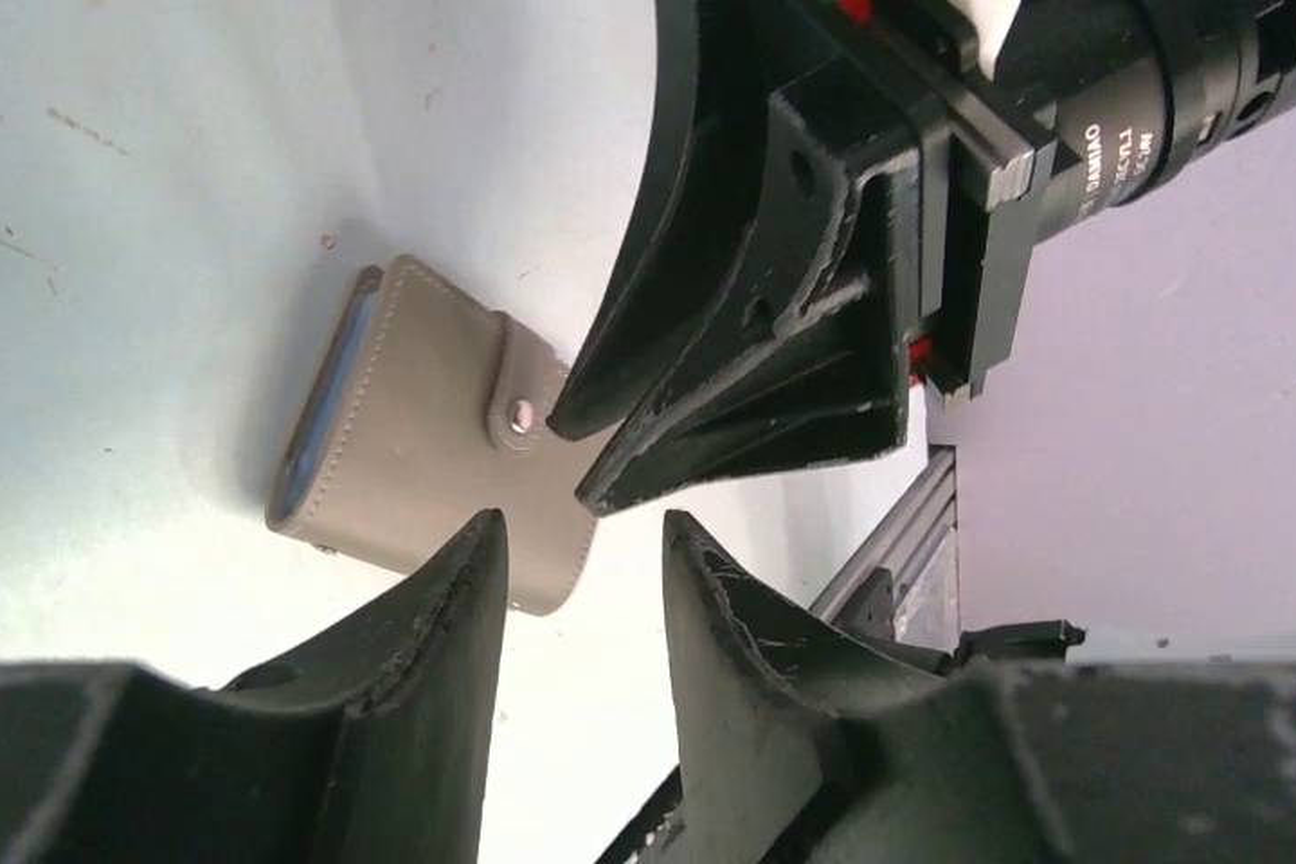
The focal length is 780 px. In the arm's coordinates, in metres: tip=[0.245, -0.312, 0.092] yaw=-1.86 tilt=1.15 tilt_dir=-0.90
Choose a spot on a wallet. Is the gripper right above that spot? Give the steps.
Wallet: at (425, 445)
Going straight down, the gripper lands at: (364, 502)
Offset right in the picture ~ 0.019 m
Offset up in the picture ~ 0.013 m
Picture right, in the arm's axes = (cos(yaw), sin(yaw)) = (cos(-1.86), sin(-1.86)) = (-0.285, -0.958)
Picture up, in the arm's axes = (-sin(yaw), cos(yaw)) = (0.958, -0.285)
Move = offset right * picture right + offset up * picture up = 0.019 * (-0.285, -0.958) + 0.013 * (0.958, -0.285) = (0.007, -0.022) m
Target = tip + move = (0.245, -0.312) + (0.007, -0.022) = (0.252, -0.334) m
Length of the move = sqrt(0.007**2 + (-0.022)**2) = 0.023 m
Lined up (within 0.02 m)? 0.023 >= 0.02, so no
